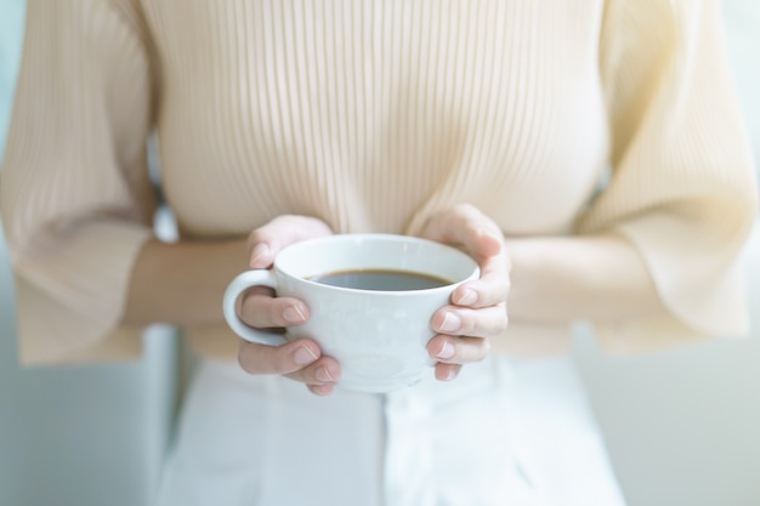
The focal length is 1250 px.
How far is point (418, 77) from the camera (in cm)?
76.8
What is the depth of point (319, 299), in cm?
61.3
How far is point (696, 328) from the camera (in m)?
0.838
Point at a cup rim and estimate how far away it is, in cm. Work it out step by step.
Pixel: (373, 237)
Endpoints: (276, 259), (477, 268)
Span in the image = √((477 − 276)² + (268 − 259)²) = 201 px
Real span ≈ 10.8 cm
Depth = focal length × real span / span in the image = 1250 × 10.8 / 201 = 67.2 cm
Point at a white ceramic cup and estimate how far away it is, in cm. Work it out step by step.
Pixel: (359, 314)
Endpoints: (223, 300), (476, 278)
Span in the image = √((476 − 223)² + (300 − 278)²) = 254 px
Real span ≈ 12.7 cm
Depth = focal length × real span / span in the image = 1250 × 12.7 / 254 = 62.5 cm
